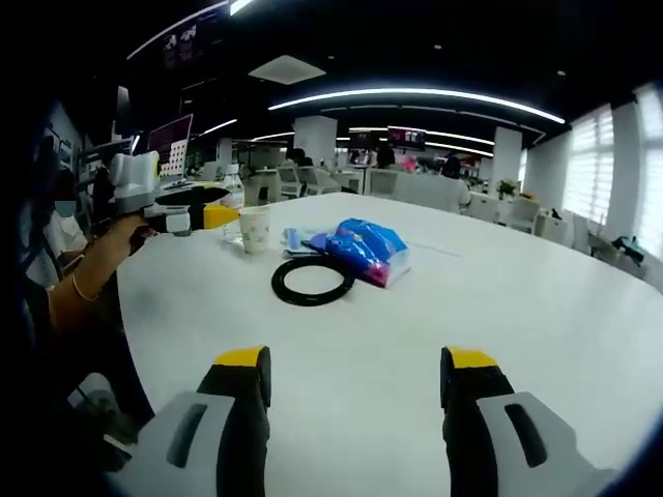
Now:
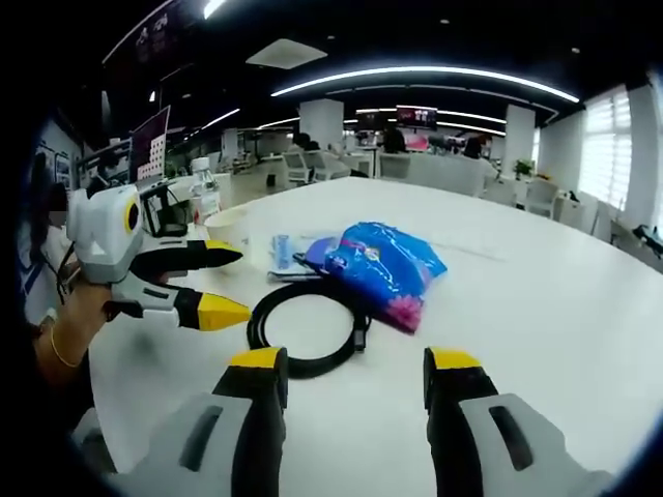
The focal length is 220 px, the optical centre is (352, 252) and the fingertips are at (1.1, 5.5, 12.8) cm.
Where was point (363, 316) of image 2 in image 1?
[349, 277]
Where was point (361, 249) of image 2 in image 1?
[350, 234]
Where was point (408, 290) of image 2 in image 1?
[380, 258]
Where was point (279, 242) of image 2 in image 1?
[290, 233]
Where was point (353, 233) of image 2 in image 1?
[346, 225]
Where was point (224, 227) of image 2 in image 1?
[253, 215]
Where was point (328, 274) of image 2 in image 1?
[326, 253]
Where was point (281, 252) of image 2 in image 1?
[292, 239]
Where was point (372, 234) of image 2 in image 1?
[359, 226]
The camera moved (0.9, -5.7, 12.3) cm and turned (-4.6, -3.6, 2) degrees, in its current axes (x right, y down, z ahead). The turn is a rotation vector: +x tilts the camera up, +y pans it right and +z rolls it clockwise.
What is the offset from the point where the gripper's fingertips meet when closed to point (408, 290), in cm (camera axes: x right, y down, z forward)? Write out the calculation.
Same point in image 1: (380, 258)
Lens distortion: small
Corrected for the turn = (380, 258) rotated by (4.6, 3.6, -2) degrees = (394, 239)
Disparity in y = 239 − 290 = -51 px
Pixels from centre = 239 − 252 = -13 px
Depth = (focal length × move down − pixels from centre × move ahead) ÷ disparity = (220 × (-5.7) − (-13) × 12.3) ÷ (-51) = (-1254 − (-159.9)) ÷ (-51) = -1094.1 ÷ (-51) = 21.5 cm
Right of the camera ≈ 5.7 cm
Down from the camera ≈ 3.8 cm
From the fingertips = (right, down, depth) − fingertips = (5.7, 3.8, 21.5) − (1.1, 5.5, 12.8) = (4.6, -1.7, 8.7) cm
If I closed now, would that point be between the fingertips? no
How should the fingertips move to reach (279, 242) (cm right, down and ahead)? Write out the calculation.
Same point in image 1: (290, 233)
Lens distortion: small
Corrected for the turn = (290, 233) rotated by (4.6, 3.6, -2) degrees = (303, 217)
Disparity in y = 217 − 242 = -25 px
Pixels from centre = 217 − 252 = -35 px
Depth = (focal length × move down − pixels from centre × move ahead) ÷ disparity = (220 × (-5.7) − (-35) × 12.3) ÷ (-25) = (-1254 − (-430.5)) ÷ (-25) = -823.5 ÷ (-25) = 32.9 cm
Right of the camera ≈ -11.3 cm
Down from the camera ≈ -1.5 cm
From the fingertips = (right, down, depth) − fingertips = (-11.3, -1.5, 32.9) − (1.1, 5.5, 12.8) = (-12.4, -7.0, 20.1) cm
If I closed now, would that point be between the fingertips? no
